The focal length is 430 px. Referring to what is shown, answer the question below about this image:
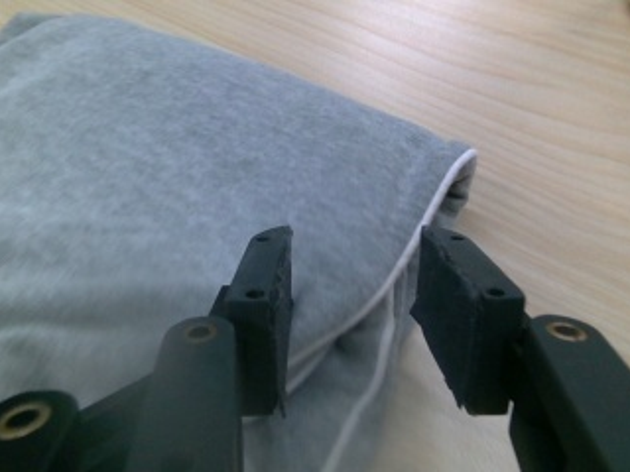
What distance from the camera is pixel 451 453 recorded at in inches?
4.44

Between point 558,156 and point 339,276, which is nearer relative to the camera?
point 339,276

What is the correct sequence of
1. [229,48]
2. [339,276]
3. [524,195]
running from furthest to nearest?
1. [229,48]
2. [524,195]
3. [339,276]

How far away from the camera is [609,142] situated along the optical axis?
171 millimetres

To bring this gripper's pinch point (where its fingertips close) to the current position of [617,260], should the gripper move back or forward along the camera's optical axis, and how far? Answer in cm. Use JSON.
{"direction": "forward", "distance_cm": 2.9}

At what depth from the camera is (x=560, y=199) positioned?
0.156 meters

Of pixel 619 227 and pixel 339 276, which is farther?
pixel 619 227

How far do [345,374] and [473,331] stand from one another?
3.8 centimetres

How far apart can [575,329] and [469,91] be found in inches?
5.92

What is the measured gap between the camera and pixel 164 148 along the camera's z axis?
16.0 cm

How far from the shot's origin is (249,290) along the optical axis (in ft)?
0.243

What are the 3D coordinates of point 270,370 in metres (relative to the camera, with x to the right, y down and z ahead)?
(-0.008, 0.023, 0.073)

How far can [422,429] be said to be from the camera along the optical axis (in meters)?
0.116

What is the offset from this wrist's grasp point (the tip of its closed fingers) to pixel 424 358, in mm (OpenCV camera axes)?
(20, 27, 3)

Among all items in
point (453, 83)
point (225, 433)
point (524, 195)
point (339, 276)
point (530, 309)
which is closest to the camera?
point (225, 433)

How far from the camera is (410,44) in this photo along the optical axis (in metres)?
0.214

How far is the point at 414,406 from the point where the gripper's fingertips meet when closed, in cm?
4.6

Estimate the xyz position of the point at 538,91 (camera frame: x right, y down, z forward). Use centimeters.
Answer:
(10.0, -6.5, 18.9)

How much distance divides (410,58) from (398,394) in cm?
16.1

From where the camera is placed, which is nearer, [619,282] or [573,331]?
[573,331]

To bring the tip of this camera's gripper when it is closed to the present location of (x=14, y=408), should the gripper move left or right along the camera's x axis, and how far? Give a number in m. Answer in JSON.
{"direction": "left", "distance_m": 0.049}

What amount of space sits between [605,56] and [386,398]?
0.197 meters

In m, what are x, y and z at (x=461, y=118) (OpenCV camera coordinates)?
(0.063, -0.050, 0.182)

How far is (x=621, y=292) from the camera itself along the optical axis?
0.135 metres

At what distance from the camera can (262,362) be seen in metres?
0.073

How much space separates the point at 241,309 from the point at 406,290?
0.210 ft

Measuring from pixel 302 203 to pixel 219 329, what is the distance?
72mm
